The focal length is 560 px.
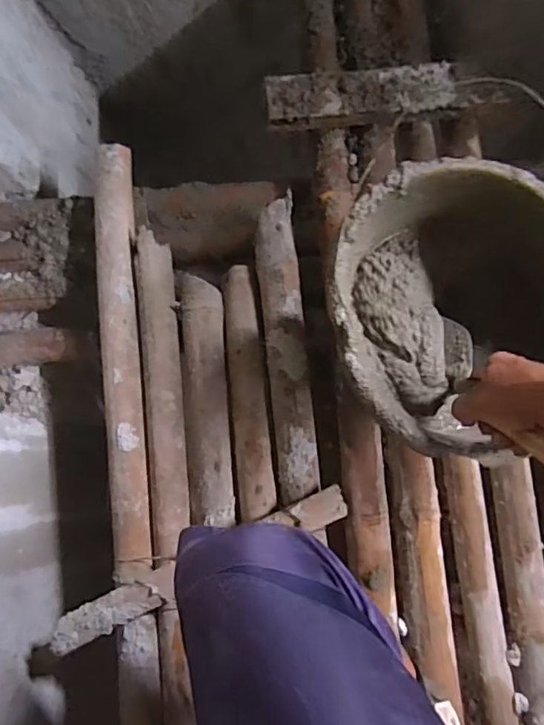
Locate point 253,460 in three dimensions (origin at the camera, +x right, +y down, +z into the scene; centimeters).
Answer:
(-2.3, 12.7, 72.4)

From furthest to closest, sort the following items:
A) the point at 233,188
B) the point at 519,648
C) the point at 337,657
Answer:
the point at 233,188 → the point at 519,648 → the point at 337,657

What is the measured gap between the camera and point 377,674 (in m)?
0.422

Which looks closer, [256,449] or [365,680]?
[365,680]

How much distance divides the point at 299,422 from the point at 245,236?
0.289 meters

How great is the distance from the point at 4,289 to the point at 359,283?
53.6 centimetres

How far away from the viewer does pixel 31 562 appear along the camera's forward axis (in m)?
0.766

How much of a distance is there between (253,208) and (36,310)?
35.7 cm

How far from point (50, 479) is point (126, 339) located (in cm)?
25.4

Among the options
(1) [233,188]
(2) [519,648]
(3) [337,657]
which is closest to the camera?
(3) [337,657]

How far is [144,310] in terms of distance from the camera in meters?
0.751

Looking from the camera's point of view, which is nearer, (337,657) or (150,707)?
(337,657)

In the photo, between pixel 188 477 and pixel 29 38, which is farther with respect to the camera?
pixel 29 38

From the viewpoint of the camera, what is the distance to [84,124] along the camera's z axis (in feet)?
3.564

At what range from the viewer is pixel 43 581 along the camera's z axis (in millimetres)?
785

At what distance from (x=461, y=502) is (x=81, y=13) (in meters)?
0.963

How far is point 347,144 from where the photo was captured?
775mm

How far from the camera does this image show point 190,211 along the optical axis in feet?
2.677

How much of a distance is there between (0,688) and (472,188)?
78.1cm

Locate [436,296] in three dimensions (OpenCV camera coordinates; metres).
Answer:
(0.184, -0.073, 0.626)

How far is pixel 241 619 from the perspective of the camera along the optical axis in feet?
1.377

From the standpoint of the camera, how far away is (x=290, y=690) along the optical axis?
401 millimetres

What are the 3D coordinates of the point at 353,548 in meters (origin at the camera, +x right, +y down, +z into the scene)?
(0.101, 0.230, 0.693)
